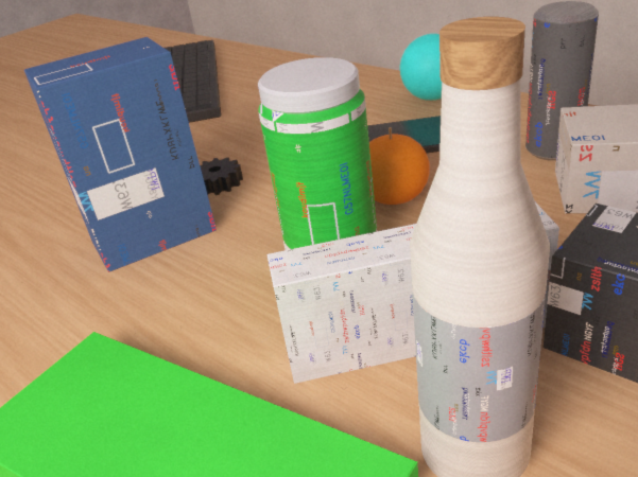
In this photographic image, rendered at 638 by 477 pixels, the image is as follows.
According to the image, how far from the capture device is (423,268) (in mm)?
276

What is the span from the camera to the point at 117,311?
0.51 metres

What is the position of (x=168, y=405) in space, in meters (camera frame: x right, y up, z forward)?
(-0.090, -0.099, 0.385)

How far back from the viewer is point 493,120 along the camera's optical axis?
0.24 meters

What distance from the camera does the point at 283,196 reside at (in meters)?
0.47

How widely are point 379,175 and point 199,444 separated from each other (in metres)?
0.29

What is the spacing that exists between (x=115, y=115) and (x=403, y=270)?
0.861 ft

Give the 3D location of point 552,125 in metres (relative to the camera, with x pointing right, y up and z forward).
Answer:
(0.214, 0.103, 0.598)

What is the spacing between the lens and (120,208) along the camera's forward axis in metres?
0.54

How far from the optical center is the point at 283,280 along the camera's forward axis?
37.9 centimetres

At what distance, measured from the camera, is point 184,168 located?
21.65 inches

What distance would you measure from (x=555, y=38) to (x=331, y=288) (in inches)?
12.88

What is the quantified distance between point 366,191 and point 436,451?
206 millimetres

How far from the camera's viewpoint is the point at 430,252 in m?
0.27

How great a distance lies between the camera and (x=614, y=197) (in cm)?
52.7

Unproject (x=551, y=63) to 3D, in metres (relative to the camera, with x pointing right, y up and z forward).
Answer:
(0.202, 0.152, 0.570)

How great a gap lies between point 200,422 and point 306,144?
0.19 m
